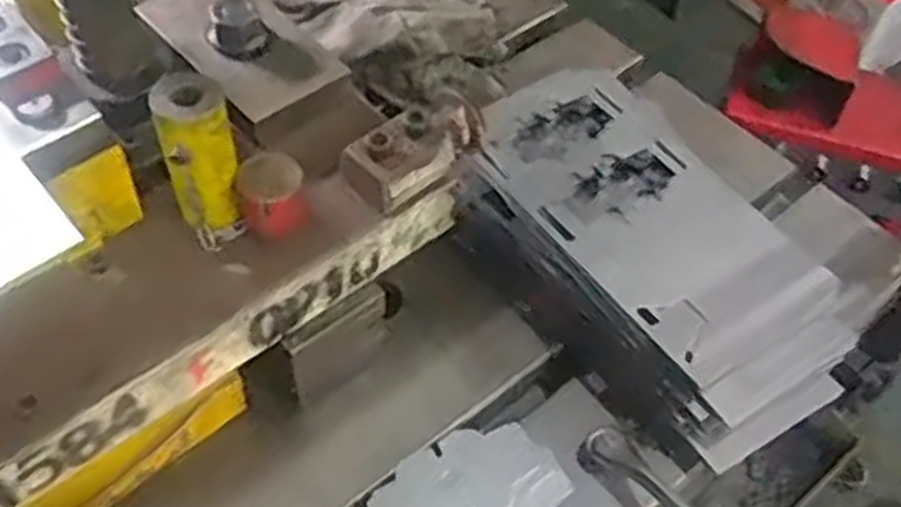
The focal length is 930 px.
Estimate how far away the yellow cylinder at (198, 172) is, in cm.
53.9
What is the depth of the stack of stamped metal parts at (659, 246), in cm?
68.4
